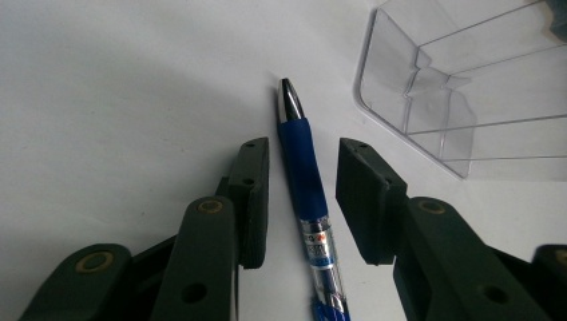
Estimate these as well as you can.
Of the pen at (308, 194) and the spot at (407, 166), the one with the larger depth is the spot at (407, 166).
Along the camera's viewing axis, the spot at (392, 237) is 78 millimetres out.
The distance between the lens and the spot at (284, 142) is 113 millimetres.
The offset in depth of the spot at (119, 96) relative to the spot at (169, 270) is 33 millimetres.
The spot at (186, 91) lies at roughly 96 millimetres from the camera.
